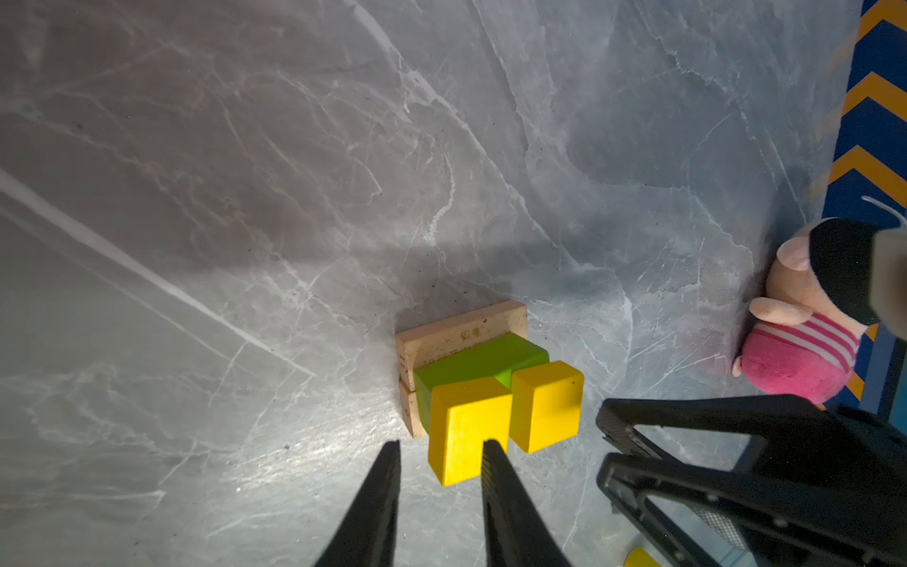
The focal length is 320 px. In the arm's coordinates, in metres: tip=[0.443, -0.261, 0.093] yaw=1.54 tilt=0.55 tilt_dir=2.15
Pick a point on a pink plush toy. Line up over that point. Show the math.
Pink plush toy: at (804, 333)
Going straight down, the gripper lands at: (371, 364)
Gap right in the image ≈ 0.403 m
Gap up in the image ≈ -0.032 m (measured in the arm's xy plane; from this camera angle, the point appears above the landing spot)
Image right, in the arm's axes = (cos(yaw), sin(yaw)) = (cos(1.54), sin(1.54)) = (0.031, 1.000)
Image up, in the arm's axes = (-sin(yaw), cos(yaw)) = (-1.000, 0.031)
Move = gap right · image right + gap up · image up = 0.403 · (0.031, 1.000) + (-0.032) · (-1.000, 0.031) = (0.044, 0.402) m
Goal = tip + move = (0.443, -0.261) + (0.044, 0.402) = (0.487, 0.141) m
Distance to move = √(0.044² + 0.402²) = 0.404 m
Already lined up (within 0.02 m)? 0.404 ≥ 0.02, so no
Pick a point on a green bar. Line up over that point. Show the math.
Green bar: at (471, 360)
Going straight down, the gripper lands at: (371, 364)
Gap right in the image ≈ 0.042 m
Gap up in the image ≈ 0.004 m
Image right, in the arm's axes = (cos(yaw), sin(yaw)) = (cos(1.54), sin(1.54)) = (0.031, 1.000)
Image up, in the arm's axes = (-sin(yaw), cos(yaw)) = (-1.000, 0.031)
Move = gap right · image right + gap up · image up = 0.042 · (0.031, 1.000) + 0.004 · (-1.000, 0.031) = (-0.003, 0.042) m
Goal = tip + move = (0.443, -0.261) + (-0.003, 0.042) = (0.440, -0.219) m
Distance to move = √((-0.003)² + 0.042²) = 0.042 m
Already lined up (within 0.02 m)? 0.042 ≥ 0.02, so no
